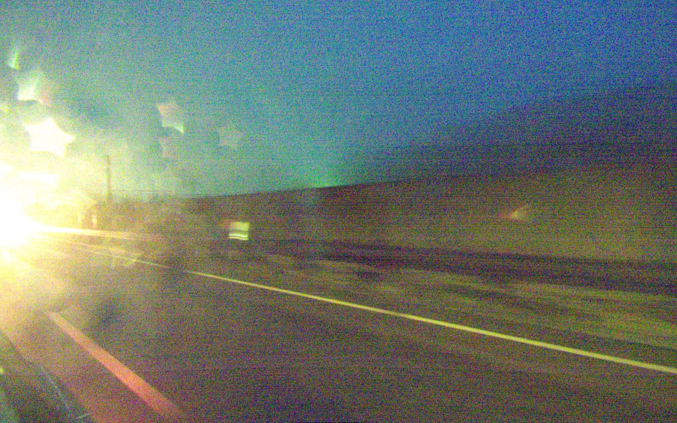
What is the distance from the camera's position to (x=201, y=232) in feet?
44.4

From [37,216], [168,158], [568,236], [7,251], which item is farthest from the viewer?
[37,216]

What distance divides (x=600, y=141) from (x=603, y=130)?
238mm

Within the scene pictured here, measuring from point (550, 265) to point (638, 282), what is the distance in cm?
95

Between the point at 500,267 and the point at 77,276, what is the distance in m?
9.86

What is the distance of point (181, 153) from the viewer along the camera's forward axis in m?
3.57

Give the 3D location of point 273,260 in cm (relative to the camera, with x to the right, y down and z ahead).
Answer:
(-173, 143, 1029)

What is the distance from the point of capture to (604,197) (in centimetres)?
536

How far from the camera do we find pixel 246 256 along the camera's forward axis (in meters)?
11.5

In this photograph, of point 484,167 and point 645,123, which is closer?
point 645,123

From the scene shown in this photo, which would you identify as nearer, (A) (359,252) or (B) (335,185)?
(A) (359,252)

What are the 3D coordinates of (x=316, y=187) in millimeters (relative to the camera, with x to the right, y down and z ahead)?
(-439, -604, 9478)

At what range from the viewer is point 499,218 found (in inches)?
251

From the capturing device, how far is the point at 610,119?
5.26 metres

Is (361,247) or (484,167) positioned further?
(361,247)

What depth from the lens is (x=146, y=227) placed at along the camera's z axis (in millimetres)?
17174

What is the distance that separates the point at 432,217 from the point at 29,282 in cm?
933

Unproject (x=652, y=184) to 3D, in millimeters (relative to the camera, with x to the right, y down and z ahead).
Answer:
(4554, -353, 5014)

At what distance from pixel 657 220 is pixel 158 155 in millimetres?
6591

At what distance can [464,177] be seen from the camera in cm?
675

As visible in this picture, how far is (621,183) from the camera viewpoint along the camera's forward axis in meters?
5.24

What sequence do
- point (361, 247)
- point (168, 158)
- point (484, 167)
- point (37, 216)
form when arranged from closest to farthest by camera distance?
point (168, 158) → point (484, 167) → point (361, 247) → point (37, 216)

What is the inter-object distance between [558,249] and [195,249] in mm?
12310
